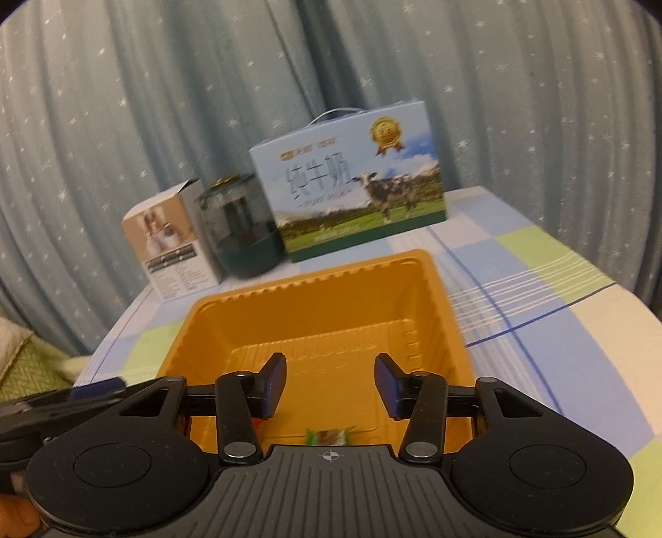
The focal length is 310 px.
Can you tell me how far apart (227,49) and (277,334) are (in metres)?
0.56

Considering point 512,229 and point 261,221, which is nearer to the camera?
point 512,229

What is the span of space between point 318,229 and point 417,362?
29.0 centimetres

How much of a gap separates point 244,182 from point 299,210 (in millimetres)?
101

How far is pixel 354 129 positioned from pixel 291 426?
394mm

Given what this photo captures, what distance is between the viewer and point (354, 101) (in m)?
0.57

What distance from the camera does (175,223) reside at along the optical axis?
18.56 inches

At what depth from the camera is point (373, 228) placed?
49.2cm

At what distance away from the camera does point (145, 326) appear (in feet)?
1.60

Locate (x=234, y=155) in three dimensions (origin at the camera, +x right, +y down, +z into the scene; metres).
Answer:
(-0.234, -0.317, 0.678)

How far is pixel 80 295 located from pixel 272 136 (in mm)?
890

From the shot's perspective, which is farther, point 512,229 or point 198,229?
point 198,229

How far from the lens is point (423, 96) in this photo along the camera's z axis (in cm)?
55.2

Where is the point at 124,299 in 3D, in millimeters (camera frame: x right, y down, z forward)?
(-649, 43, 817)

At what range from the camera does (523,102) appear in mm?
523

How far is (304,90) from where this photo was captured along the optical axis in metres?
0.51

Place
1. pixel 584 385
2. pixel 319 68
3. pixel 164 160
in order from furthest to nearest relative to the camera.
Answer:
pixel 164 160 > pixel 319 68 > pixel 584 385

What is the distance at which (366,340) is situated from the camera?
1.029 feet

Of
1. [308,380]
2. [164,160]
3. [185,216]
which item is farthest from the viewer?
[164,160]

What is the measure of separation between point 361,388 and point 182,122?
666 millimetres

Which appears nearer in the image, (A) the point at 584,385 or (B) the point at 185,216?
(A) the point at 584,385

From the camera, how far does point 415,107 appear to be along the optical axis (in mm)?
394

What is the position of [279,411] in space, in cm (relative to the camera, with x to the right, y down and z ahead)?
(-4.8, 11.7, 27.1)
